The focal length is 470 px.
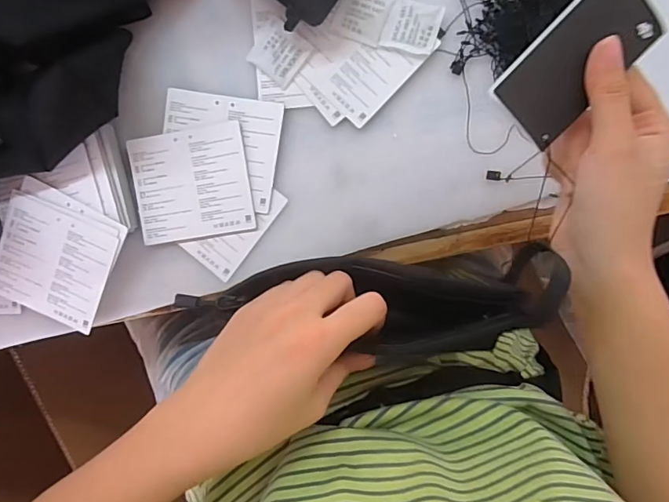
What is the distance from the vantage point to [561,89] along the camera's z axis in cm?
27.5

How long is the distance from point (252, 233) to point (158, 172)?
95mm

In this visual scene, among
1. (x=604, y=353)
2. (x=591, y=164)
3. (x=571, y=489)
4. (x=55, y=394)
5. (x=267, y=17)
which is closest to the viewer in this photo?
(x=571, y=489)

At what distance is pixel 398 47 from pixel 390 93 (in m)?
0.035

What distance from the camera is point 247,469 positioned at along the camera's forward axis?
32.4 cm

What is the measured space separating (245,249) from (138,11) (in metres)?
0.210

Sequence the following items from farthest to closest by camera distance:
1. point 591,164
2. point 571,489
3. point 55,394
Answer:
point 55,394 > point 591,164 > point 571,489

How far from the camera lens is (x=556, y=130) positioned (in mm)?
281

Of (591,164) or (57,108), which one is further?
(57,108)

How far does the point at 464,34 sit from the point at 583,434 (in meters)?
0.309

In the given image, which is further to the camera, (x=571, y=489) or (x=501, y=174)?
(x=501, y=174)

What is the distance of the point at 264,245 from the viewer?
39.1 centimetres

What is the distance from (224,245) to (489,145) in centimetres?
22.9

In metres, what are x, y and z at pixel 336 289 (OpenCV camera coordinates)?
(0.000, 0.023, 0.280)

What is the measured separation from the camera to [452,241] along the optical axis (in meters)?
0.395

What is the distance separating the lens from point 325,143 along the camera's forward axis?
1.258 ft

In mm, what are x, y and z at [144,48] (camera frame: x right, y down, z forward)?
(-157, -167, 376)

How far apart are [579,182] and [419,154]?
0.132 metres

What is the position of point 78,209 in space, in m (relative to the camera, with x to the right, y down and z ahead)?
(-0.213, -0.034, 0.375)

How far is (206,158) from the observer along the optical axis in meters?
0.385

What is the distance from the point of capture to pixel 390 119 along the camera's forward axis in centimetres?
38.2

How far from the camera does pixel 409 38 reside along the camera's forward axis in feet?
1.216

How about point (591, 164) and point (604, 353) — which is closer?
point (591, 164)
